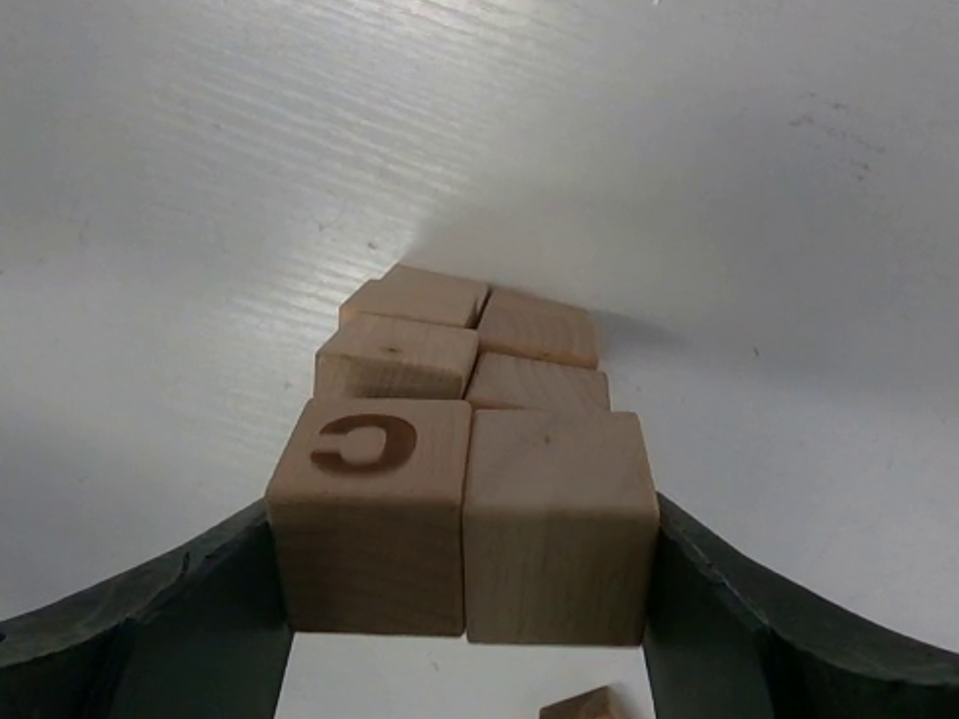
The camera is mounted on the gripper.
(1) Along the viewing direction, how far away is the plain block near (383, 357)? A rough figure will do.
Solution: about 15 cm
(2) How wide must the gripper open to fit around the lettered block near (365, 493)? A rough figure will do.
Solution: about 3 cm
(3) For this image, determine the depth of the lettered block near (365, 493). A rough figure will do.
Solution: about 12 cm
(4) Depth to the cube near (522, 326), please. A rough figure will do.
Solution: about 19 cm
